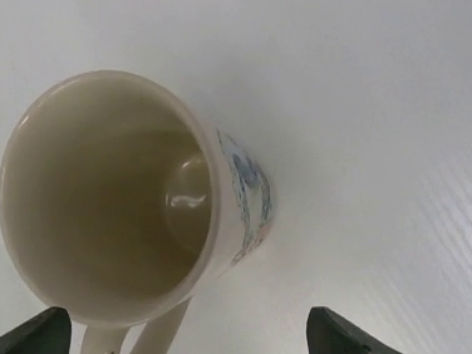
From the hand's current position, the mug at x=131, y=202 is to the left.
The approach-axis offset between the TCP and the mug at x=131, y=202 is 12 centimetres.
